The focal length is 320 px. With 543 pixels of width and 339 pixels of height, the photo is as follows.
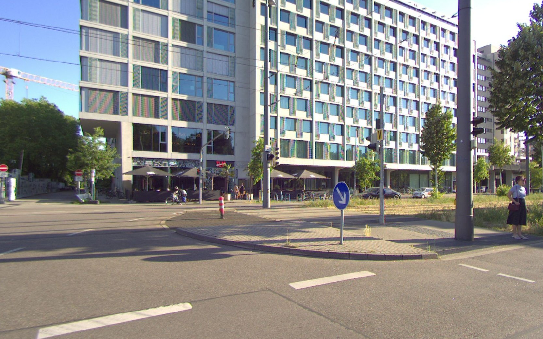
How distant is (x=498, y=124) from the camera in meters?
13.0

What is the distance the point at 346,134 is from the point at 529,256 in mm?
43613

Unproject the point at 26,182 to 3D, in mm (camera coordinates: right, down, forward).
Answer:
(-33483, 1793, 44967)

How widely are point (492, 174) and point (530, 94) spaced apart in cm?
6885

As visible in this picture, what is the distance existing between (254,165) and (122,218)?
75.1ft

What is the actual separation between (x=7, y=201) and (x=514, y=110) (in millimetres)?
35230

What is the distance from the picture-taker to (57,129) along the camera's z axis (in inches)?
3203

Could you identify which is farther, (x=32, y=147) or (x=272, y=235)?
(x=32, y=147)

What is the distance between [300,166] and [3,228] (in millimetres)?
39791

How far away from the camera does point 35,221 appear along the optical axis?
1126cm

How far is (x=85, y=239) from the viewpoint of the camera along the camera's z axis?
299 inches

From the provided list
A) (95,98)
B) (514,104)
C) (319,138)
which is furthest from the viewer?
(319,138)

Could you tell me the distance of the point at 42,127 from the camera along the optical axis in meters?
77.6

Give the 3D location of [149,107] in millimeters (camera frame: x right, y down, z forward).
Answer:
(-13954, -6828, 37659)

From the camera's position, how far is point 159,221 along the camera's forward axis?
11040mm

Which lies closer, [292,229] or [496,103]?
[292,229]

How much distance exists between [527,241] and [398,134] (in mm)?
49592

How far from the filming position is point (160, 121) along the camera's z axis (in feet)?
124

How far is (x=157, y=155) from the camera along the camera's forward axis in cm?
3776

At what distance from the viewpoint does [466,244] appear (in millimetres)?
7463

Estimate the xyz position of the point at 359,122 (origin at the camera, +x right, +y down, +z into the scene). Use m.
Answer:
(13.74, -6.97, 50.19)

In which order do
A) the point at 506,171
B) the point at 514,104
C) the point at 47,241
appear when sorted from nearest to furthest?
the point at 47,241 < the point at 514,104 < the point at 506,171

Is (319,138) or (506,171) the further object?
(506,171)
